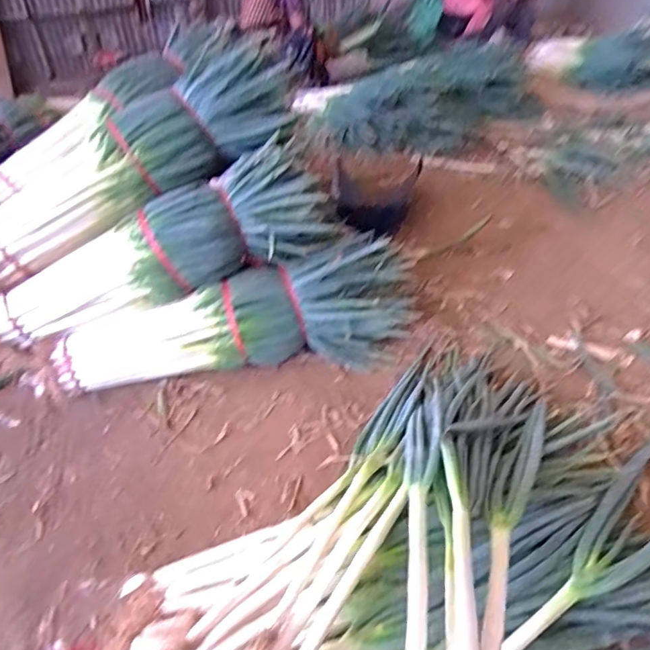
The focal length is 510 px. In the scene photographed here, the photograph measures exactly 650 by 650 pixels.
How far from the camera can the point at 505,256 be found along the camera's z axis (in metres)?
1.684

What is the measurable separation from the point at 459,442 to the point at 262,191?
700 mm

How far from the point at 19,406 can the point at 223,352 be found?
55.8 cm

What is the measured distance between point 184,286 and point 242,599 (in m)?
0.723

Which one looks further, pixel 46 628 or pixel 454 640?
pixel 46 628

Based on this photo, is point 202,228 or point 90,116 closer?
point 202,228

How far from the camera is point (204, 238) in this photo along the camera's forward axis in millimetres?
1155

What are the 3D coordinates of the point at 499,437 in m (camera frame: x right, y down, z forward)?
(0.336, 0.217, 0.983)

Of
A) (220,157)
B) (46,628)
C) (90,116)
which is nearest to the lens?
(46,628)

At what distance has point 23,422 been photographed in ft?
4.040

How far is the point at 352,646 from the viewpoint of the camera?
737 mm

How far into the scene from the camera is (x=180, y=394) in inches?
49.33

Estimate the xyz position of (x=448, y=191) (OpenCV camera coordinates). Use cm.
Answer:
(48.8, -52.9, 206.3)

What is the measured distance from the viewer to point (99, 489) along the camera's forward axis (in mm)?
1042

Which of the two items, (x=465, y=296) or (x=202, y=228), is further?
(x=465, y=296)

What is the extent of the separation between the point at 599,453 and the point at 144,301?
3.407 feet

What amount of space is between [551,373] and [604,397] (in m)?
0.121

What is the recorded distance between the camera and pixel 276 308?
48.62 inches

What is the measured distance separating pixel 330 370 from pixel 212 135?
2.138 ft

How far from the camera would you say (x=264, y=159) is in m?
1.195

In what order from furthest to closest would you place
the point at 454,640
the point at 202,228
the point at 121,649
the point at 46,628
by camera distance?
the point at 202,228 → the point at 46,628 → the point at 121,649 → the point at 454,640

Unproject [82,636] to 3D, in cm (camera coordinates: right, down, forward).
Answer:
(-40.9, 52.5, 81.4)

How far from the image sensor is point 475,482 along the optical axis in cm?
83.8
